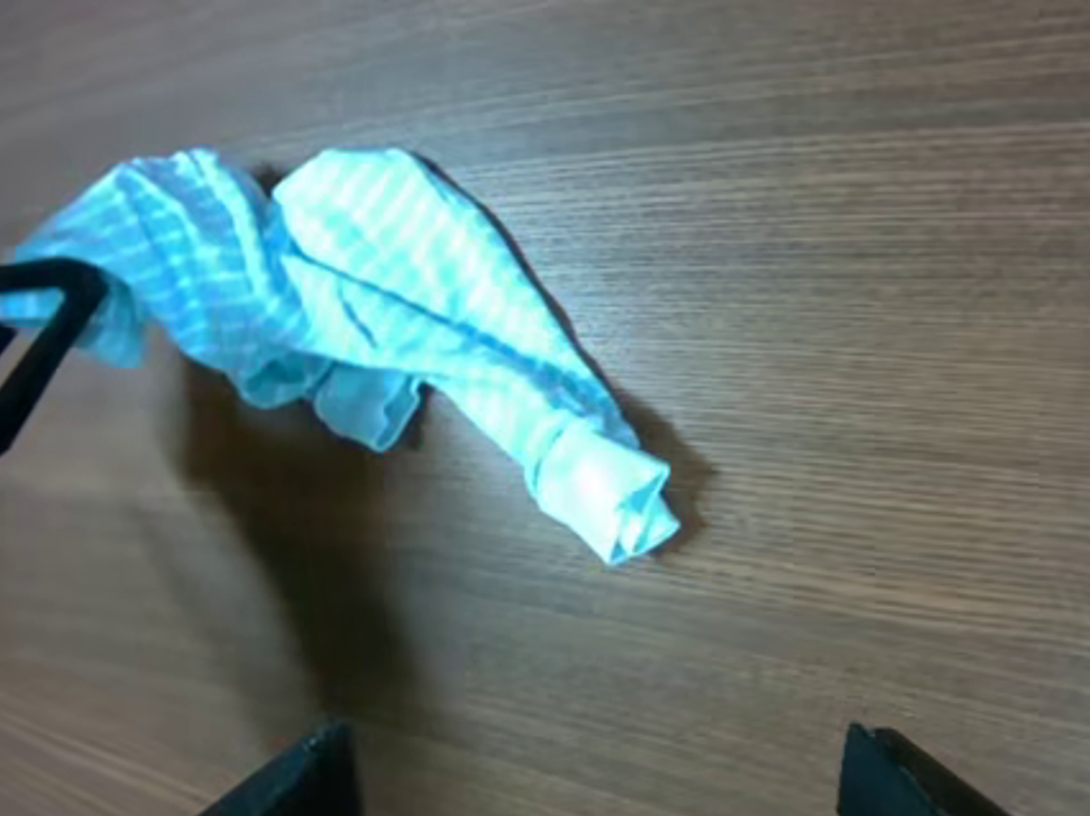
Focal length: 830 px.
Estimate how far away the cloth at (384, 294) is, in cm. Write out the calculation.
Physical size ≈ 10.9 cm
Edges: (331, 426), (433, 172)
Size in the image = sqrt((433 - 331)^2 + (426 - 172)^2) = 274 px
Distance = focal length * physical size / size in the image = 830 * 10.9 / 274 = 33.0 cm
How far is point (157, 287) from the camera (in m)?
0.307
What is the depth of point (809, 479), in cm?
27.0
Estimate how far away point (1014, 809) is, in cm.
24.7
